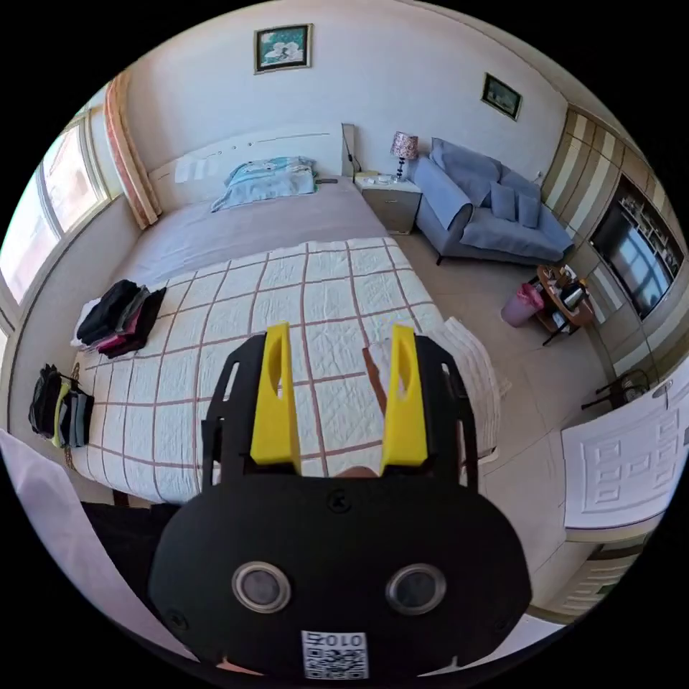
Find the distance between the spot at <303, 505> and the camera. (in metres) 0.04
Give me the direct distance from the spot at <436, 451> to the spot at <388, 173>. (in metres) 2.32
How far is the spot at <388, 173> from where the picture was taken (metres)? 1.50
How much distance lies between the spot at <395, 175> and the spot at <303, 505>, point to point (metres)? 2.32
